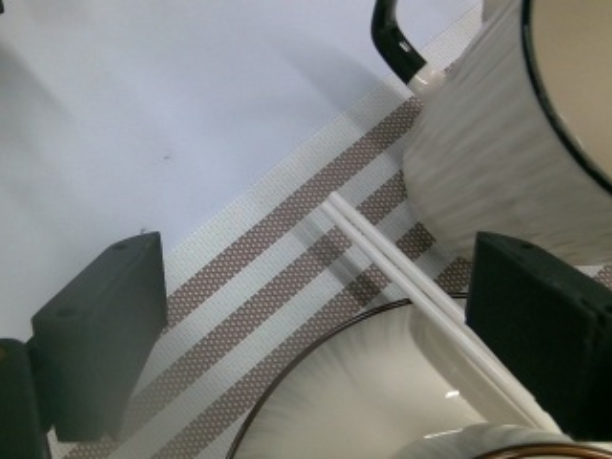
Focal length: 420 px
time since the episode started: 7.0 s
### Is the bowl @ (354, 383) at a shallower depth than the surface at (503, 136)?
No.

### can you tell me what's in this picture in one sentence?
a dark gripper is over a striped mat with a pale dark-rimmed pot or cup, some dishes and a pair of thin white sticks.

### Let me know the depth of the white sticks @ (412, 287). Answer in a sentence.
It's roughly 14.6 cm from the lens.

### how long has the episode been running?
7.0 seconds

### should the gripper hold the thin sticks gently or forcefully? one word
gently

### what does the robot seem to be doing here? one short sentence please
it seems to be reaching toward the tableware with its gripper open.

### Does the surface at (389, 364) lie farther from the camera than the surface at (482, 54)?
Yes.

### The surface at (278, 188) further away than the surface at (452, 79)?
Yes.

